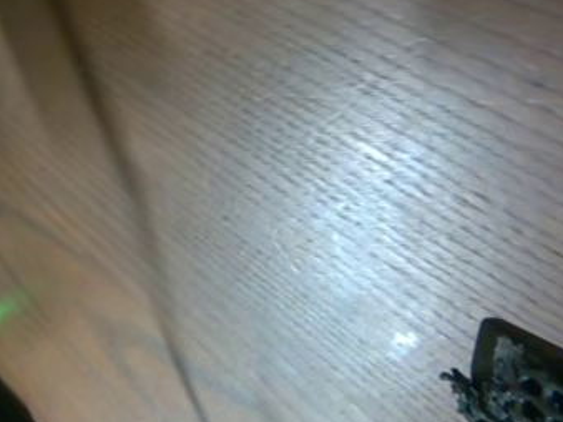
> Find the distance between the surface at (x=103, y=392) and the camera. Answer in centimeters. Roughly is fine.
Approximately 30 cm
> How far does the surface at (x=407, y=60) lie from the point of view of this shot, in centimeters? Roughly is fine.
Approximately 14 cm
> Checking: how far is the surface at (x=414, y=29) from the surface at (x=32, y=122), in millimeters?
Approximately 174 mm
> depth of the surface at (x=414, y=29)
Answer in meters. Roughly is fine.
Approximately 0.14 m
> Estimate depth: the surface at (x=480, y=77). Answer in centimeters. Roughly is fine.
Approximately 14 cm
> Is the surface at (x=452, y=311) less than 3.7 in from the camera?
No
